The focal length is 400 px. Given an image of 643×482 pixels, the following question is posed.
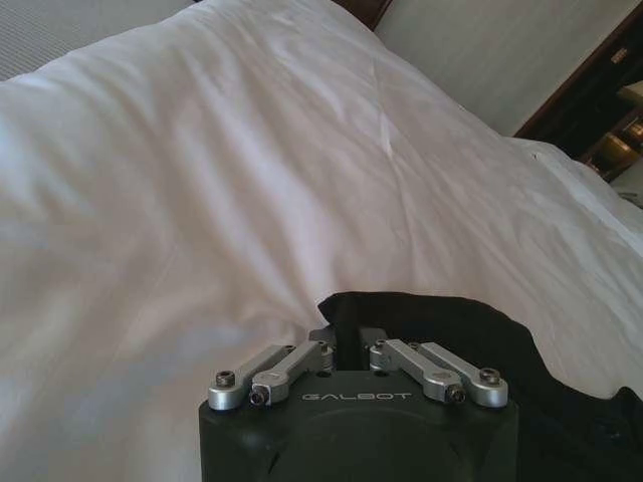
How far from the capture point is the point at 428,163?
53.5 cm

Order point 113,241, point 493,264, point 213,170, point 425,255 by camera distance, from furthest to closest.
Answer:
point 493,264
point 425,255
point 213,170
point 113,241

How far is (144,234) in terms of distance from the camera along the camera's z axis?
7.58 inches

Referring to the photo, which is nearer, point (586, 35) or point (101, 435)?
point (101, 435)

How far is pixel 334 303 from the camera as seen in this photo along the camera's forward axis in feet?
0.728

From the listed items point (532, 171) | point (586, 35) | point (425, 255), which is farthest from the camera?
point (586, 35)

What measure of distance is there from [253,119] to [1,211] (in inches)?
8.67

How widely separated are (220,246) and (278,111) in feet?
0.721

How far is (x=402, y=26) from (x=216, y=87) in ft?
10.098

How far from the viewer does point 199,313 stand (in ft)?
0.580

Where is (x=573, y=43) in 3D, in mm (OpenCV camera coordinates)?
(1893, -1541, 2982)

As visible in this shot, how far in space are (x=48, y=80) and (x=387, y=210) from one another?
0.827 ft

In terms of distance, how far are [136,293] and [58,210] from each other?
0.174 ft

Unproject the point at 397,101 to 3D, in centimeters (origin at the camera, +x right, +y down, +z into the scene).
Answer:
(12.7, -25.0, 68.3)

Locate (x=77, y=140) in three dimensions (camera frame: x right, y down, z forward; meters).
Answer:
(-0.133, -0.058, 0.213)

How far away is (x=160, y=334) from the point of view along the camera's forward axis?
158 mm

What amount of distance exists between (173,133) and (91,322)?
16.6 cm

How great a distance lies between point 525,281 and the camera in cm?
42.9

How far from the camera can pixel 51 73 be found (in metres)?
0.255

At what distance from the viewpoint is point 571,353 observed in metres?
0.370

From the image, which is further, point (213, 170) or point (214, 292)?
point (213, 170)

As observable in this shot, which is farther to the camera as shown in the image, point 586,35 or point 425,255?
point 586,35

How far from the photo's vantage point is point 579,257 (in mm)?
633
